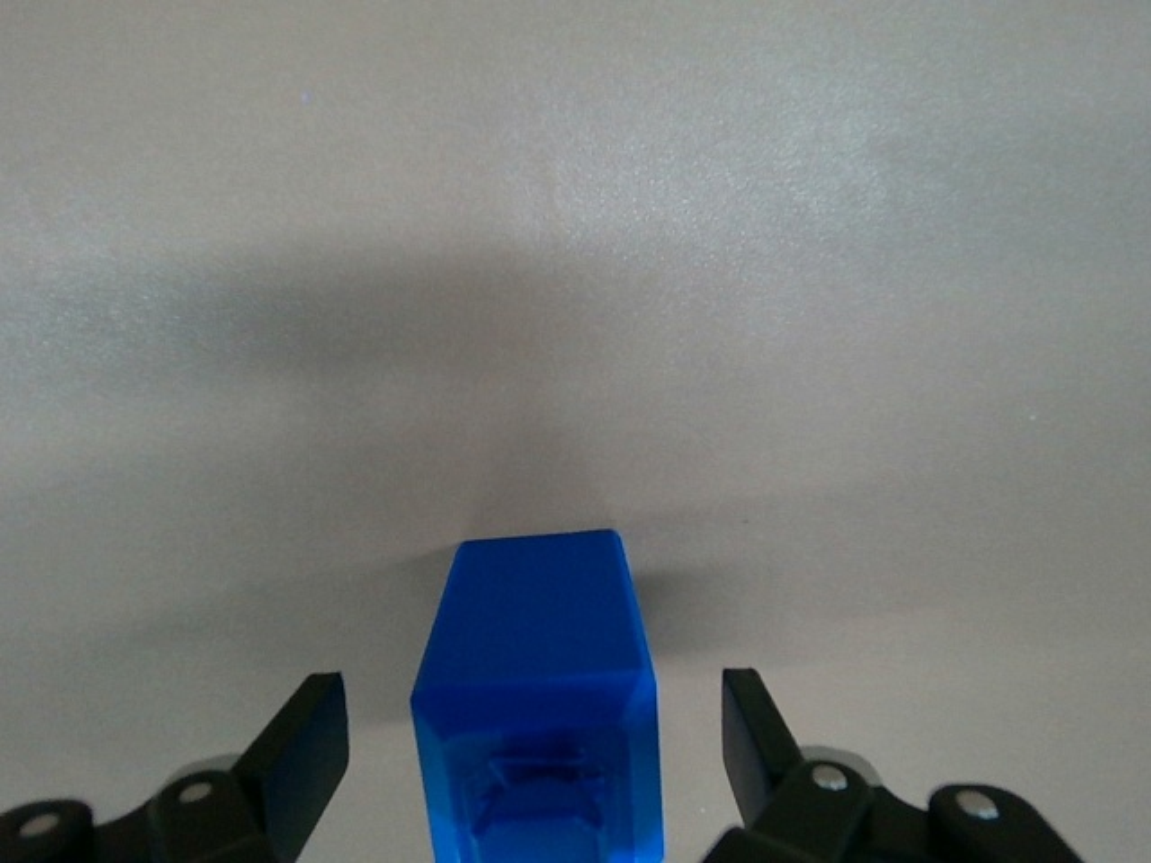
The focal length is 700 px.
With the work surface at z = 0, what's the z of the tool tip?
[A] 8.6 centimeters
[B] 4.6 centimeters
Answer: [B]
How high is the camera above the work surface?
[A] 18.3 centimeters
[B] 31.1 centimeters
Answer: [A]
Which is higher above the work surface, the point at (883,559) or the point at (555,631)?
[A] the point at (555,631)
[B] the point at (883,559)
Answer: [A]
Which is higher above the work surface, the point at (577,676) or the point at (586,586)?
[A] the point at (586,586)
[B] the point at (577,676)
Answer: [B]
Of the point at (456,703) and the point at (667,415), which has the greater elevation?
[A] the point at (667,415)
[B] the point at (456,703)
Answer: [B]
